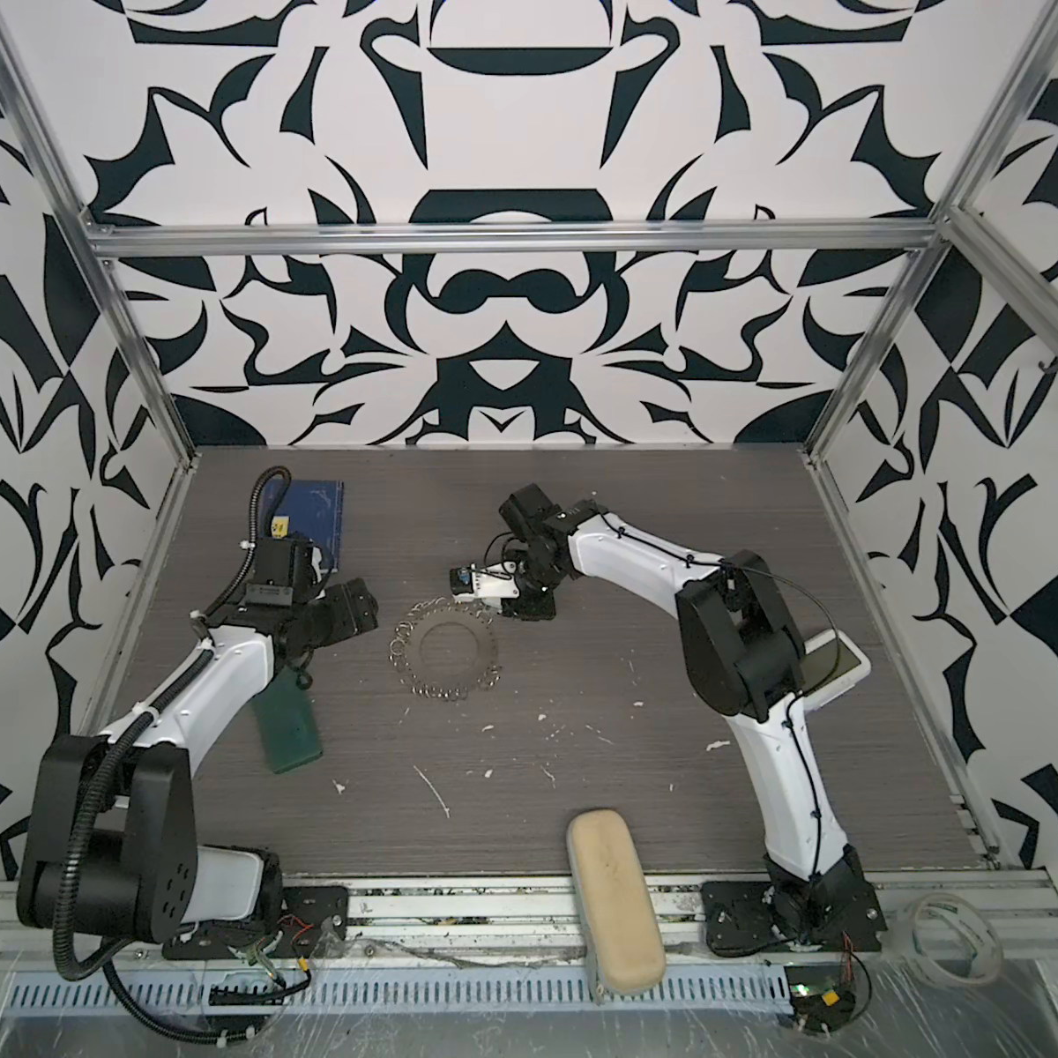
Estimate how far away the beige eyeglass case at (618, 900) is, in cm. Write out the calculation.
Endpoints: (581, 907), (655, 893)
True size ≈ 8.5 cm
Apparent size = √((655 - 581)² + (907 - 893)²) = 75 px
Focal length ≈ 670 px
Depth = focal length × true size / apparent size = 670 × 8.5 / 75 = 75.9 cm
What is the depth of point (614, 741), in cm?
89.2
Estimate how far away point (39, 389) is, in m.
0.873
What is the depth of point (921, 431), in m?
1.005
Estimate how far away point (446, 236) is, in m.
0.989
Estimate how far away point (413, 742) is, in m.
0.900
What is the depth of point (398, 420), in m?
1.226
